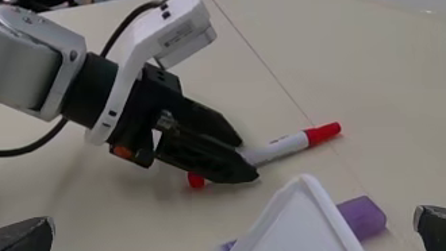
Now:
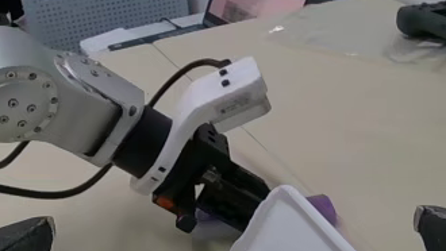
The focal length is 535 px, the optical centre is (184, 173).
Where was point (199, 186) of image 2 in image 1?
moved
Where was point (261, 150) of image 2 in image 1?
[300, 119]
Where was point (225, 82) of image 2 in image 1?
moved
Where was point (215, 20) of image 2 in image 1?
out of view
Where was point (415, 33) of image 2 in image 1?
out of view
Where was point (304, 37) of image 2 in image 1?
out of view
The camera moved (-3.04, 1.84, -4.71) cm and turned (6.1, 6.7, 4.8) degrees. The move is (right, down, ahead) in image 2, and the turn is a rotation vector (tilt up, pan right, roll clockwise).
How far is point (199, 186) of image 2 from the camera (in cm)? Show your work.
In image 1: it moved, so can't triangulate
Estimated depth ≈ 37.7 cm
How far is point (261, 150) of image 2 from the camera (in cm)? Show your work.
In image 1: (300, 119)
Lens distortion: small
Corrected for the turn = (300, 119) rotated by (-6.1, -6.7, -4.8) degrees = (233, 170)
Parallax in x = 233 - 261 = -28 px
Pixels from centre = 233 - 184 = 49 px
Depth = (focal length × move right - pixels from centre × move ahead) / parallax = (535 × (-3.04) - 49 × (-4.71)) / (-28) = (-1626.4 - (-230.79)) / (-28) = -1395.61 / (-28) = 49.8 cm
